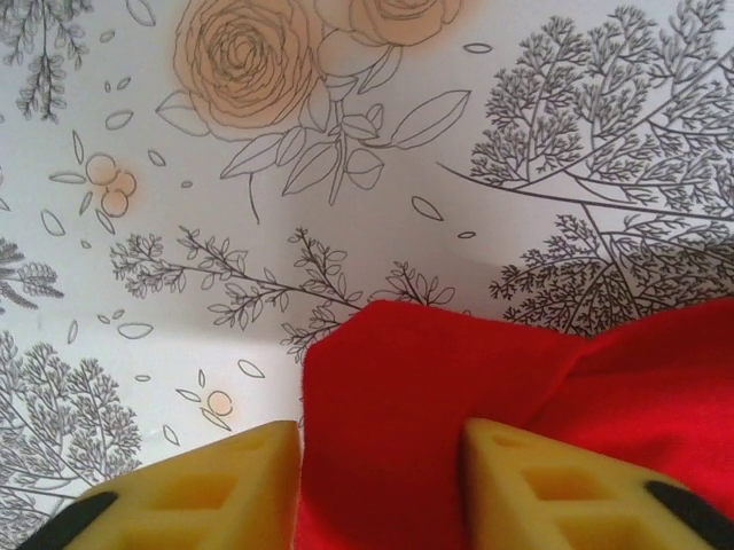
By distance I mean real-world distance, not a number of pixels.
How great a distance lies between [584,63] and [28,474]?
0.194 meters

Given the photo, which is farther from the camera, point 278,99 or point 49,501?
point 49,501

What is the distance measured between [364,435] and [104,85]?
0.112 meters

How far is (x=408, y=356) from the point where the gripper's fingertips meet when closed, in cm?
1.8

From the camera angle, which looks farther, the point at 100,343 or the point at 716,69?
the point at 100,343

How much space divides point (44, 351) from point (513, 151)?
0.144 meters

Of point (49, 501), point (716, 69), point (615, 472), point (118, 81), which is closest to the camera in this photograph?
point (615, 472)

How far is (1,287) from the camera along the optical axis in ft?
0.436

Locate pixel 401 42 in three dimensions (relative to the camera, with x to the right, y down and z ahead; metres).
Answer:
(0.007, -0.054, 0.102)

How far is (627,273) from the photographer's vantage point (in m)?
0.099

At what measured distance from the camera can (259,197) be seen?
114 mm

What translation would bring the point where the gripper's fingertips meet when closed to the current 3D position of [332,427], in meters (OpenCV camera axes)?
(-0.010, -0.004, -0.004)

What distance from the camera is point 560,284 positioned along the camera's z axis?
102mm

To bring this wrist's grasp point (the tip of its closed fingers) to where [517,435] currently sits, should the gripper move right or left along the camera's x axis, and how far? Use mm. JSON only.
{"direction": "right", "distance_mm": 25}

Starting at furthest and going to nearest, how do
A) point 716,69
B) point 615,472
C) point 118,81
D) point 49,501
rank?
point 49,501
point 118,81
point 716,69
point 615,472

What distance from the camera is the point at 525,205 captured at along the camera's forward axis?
102 millimetres

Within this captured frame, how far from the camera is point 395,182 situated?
0.350ft

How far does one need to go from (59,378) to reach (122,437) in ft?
0.086

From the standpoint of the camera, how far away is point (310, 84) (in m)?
0.107

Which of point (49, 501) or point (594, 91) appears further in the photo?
point (49, 501)

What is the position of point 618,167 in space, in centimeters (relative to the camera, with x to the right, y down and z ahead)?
(5.4, -2.4, 9.7)

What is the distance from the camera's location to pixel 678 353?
0.093 metres

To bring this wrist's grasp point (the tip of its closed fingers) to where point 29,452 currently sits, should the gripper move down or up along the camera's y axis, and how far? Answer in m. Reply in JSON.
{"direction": "down", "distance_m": 0.021}

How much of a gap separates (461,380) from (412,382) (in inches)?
0.41

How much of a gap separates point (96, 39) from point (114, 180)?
3.7cm

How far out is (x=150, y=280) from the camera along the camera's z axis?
0.403ft

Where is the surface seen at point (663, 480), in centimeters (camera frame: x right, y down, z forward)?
(4.2, 3.0, 6.4)
